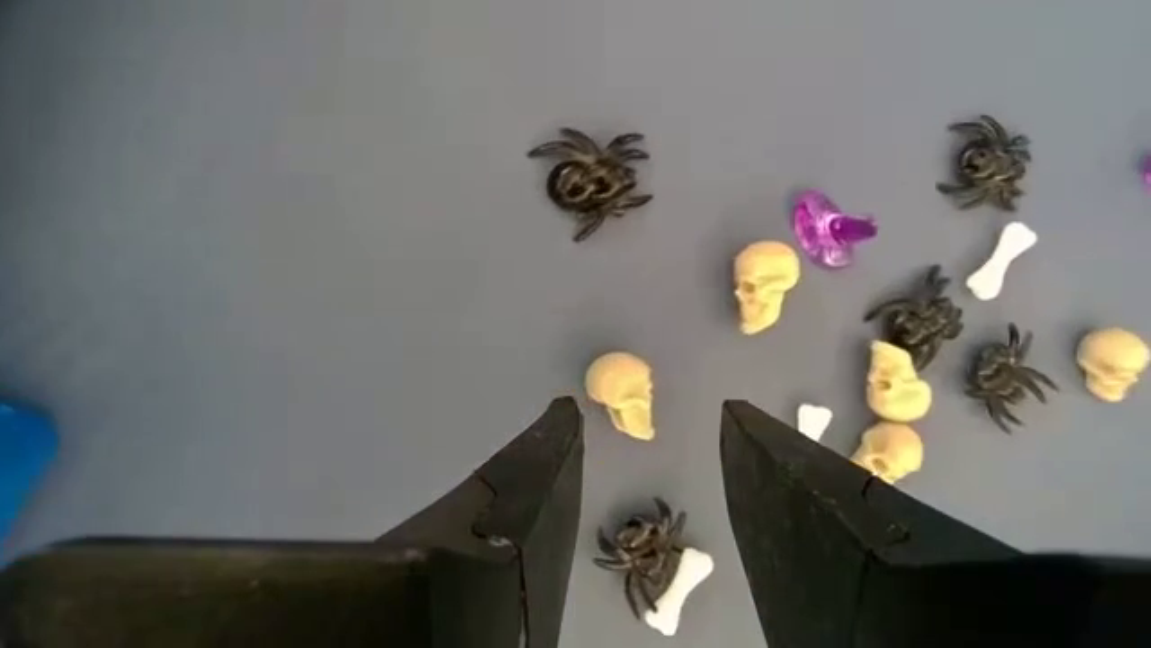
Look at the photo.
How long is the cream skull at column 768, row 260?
2.2 cm.

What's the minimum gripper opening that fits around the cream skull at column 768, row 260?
1.4 cm.

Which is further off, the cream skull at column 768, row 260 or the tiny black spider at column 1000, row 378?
The tiny black spider.

